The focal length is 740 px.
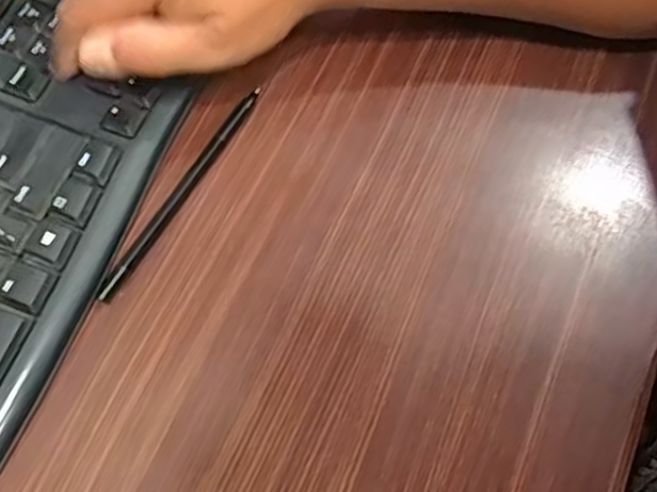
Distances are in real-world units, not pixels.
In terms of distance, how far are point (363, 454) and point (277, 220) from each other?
4.94 inches

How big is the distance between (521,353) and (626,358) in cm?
5.1

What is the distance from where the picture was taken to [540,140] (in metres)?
0.403

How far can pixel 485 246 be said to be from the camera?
1.246ft

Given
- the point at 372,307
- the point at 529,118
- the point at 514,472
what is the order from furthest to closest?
the point at 529,118
the point at 372,307
the point at 514,472

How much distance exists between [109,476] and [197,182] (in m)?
0.151

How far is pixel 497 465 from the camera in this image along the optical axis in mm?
337

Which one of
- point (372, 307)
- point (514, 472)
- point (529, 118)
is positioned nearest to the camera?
point (514, 472)

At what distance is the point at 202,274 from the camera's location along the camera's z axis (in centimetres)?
37.9

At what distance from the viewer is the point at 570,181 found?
0.390 meters

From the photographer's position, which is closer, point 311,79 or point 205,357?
point 205,357

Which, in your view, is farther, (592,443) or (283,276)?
(283,276)

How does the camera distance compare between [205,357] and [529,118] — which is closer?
[205,357]

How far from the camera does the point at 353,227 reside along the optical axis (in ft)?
1.266

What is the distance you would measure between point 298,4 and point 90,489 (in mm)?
249

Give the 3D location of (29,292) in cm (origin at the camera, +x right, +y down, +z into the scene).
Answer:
(-14.1, 2.2, 36.0)

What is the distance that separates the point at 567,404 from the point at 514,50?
20.2 centimetres

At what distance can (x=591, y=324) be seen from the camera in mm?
362

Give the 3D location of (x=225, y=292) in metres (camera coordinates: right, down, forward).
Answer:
(-0.051, 0.023, 0.375)

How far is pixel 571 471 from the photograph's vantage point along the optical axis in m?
0.334

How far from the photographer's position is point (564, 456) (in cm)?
33.7

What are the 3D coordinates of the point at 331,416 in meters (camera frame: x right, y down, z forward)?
(0.001, 0.080, 0.350)

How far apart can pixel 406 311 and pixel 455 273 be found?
0.108 ft
